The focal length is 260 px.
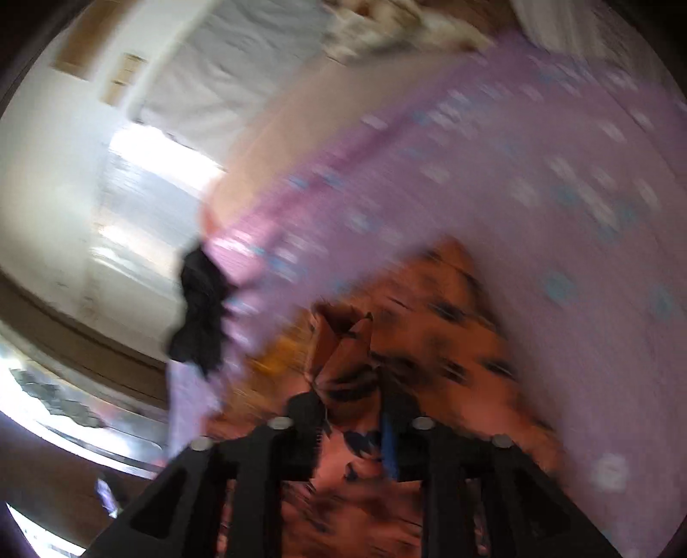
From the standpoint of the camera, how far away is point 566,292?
13.9 cm

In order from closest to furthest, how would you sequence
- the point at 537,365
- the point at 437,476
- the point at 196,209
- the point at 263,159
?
the point at 437,476, the point at 537,365, the point at 263,159, the point at 196,209

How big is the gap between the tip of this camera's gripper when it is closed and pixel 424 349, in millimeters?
78

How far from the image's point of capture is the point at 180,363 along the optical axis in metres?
0.702

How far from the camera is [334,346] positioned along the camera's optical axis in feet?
0.345

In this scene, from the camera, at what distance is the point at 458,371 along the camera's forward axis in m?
0.158

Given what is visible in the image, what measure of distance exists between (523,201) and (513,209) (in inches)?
0.52

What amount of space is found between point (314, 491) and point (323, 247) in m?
0.318

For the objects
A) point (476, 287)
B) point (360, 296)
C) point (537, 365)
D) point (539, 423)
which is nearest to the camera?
point (539, 423)

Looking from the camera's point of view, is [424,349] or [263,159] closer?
[424,349]

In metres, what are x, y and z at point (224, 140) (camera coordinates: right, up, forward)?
(-0.293, 0.382, 0.488)

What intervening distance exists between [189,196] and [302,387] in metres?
0.722

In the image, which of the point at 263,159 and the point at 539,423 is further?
the point at 263,159

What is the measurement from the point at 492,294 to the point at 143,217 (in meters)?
0.970

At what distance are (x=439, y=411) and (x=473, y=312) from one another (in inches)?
2.81

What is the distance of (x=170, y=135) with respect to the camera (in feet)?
1.654

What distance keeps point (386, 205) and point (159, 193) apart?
740 mm

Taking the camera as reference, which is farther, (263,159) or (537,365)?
(263,159)

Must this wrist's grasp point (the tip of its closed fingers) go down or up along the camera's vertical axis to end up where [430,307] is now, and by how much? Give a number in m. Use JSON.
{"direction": "up", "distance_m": 0.032}

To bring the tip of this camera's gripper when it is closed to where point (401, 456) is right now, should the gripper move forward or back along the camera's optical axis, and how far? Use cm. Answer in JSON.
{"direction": "back", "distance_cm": 6.0}

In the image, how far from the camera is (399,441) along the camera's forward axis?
7.6 cm

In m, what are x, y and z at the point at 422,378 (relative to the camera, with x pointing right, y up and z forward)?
(0.052, -0.054, 0.174)

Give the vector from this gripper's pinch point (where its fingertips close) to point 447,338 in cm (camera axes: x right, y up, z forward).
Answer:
(6.9, 1.0, 4.6)

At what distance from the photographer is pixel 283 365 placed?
319mm

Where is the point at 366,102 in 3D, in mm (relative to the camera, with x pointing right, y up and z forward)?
(32, 341, 357)

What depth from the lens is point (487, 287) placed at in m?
0.189

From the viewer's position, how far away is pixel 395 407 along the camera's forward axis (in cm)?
9.1
